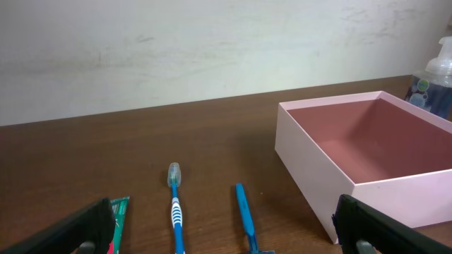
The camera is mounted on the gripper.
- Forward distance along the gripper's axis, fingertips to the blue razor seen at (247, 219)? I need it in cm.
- 13 centimetres
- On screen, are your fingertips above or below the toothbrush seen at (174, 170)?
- Below
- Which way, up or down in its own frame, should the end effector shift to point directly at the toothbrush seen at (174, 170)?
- Down
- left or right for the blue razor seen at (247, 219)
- Right
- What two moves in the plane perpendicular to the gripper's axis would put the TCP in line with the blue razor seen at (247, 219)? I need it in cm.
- 3 centimetres to the right, 15 centimetres down
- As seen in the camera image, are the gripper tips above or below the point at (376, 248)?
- Above
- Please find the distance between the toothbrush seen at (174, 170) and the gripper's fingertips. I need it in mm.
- 273 millimetres
